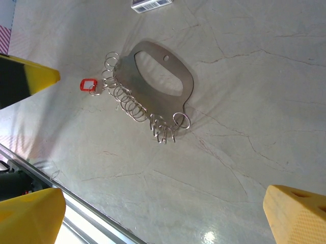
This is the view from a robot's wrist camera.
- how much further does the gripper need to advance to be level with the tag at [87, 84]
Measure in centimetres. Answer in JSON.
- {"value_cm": 27.5}
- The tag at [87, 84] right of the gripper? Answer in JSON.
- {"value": false}
